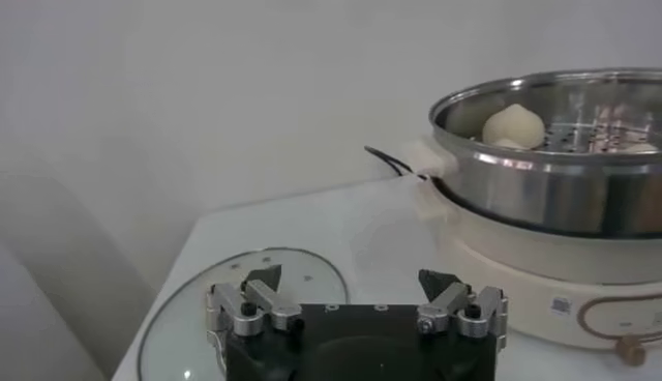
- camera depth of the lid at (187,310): 48.6 centimetres.
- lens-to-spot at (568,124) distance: 47.5 centimetres.
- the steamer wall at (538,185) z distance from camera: 27.7 centimetres.
